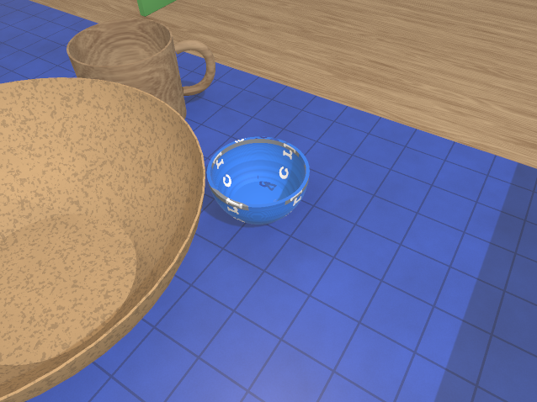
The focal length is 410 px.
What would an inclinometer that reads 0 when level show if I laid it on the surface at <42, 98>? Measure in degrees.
~67°
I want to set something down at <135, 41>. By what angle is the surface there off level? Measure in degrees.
~90°
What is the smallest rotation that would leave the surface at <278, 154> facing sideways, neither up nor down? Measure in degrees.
~12°
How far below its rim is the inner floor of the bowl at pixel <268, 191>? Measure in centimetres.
~3.8 cm
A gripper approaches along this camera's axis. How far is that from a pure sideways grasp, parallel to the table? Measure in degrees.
~47°
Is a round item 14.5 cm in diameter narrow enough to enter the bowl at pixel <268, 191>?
no
